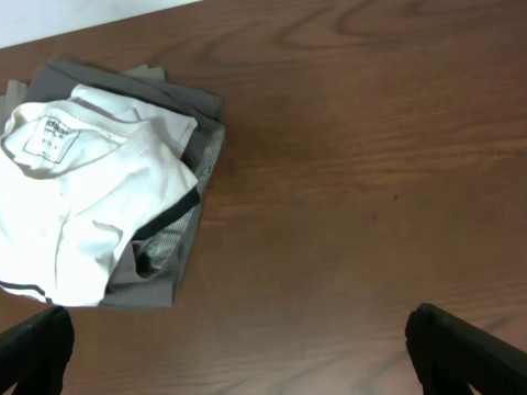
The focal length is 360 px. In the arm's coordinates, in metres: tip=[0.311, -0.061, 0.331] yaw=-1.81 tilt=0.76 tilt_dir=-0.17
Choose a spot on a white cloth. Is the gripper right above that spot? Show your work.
White cloth: at (80, 175)
Spot straight below the gripper: (255, 311)
Offset right in the image ~ -0.156 m
Offset up in the image ~ 0.117 m
Image right, in the arm's axes = (cos(yaw), sin(yaw)) = (cos(-1.81), sin(-1.81)) = (-0.237, -0.972)
Image up, in the arm's axes = (-sin(yaw), cos(yaw)) = (0.972, -0.237)
Move = offset right * image right + offset up * image up = -0.156 * (-0.237, -0.972) + 0.117 * (0.972, -0.237) = (0.151, 0.124) m
New position = tip + move = (0.311, -0.061) + (0.151, 0.124) = (0.462, 0.063) m
Length of the move = sqrt(0.151**2 + 0.124**2) = 0.195 m
Lined up (within 0.02 m)? 0.195 >= 0.02, so no
